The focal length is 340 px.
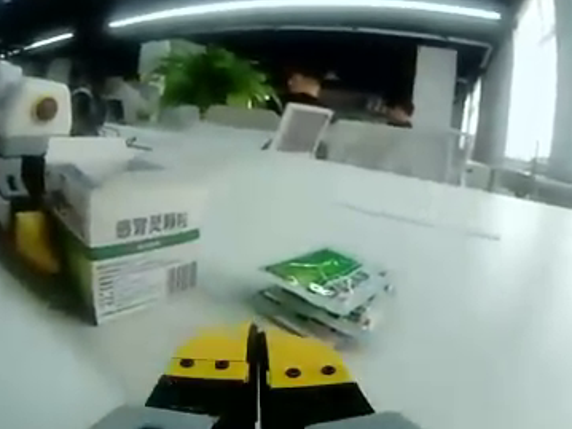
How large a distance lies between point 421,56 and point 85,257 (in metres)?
5.02

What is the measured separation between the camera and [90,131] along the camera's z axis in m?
0.54

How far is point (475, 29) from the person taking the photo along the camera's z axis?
134.69 inches

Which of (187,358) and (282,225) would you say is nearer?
(187,358)

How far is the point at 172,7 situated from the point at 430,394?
473.2 cm

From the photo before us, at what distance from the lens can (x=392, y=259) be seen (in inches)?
12.67

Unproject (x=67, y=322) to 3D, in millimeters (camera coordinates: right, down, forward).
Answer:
(-114, 63, 147)

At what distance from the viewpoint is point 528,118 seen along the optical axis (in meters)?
2.75

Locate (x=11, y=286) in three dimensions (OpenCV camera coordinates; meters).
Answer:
(-0.168, 0.053, 0.156)

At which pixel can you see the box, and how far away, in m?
(131, 243), 0.157 m

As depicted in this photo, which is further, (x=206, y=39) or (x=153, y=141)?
(x=206, y=39)

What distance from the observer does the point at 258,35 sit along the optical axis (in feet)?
14.29

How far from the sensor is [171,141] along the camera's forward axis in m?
0.25

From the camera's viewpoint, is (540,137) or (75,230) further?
(540,137)

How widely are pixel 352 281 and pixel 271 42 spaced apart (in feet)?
15.94

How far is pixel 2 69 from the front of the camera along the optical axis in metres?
0.19

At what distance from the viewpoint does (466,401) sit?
0.13 metres

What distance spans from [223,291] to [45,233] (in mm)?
123
